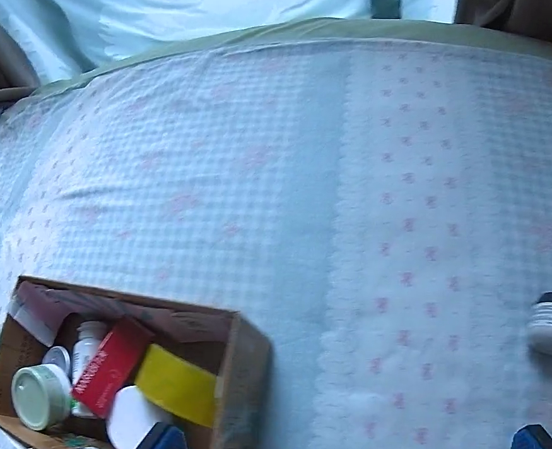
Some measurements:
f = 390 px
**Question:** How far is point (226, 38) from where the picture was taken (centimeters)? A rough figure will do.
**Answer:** 70 centimeters

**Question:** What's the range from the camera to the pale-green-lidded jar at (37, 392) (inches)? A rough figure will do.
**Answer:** 13 inches

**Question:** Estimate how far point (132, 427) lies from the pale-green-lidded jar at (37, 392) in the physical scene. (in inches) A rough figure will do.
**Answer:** 5 inches

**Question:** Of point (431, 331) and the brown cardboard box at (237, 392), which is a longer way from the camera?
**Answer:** point (431, 331)

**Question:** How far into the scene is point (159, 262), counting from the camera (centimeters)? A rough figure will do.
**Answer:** 47 centimeters

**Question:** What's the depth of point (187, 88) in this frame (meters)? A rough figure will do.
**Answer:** 0.63 meters

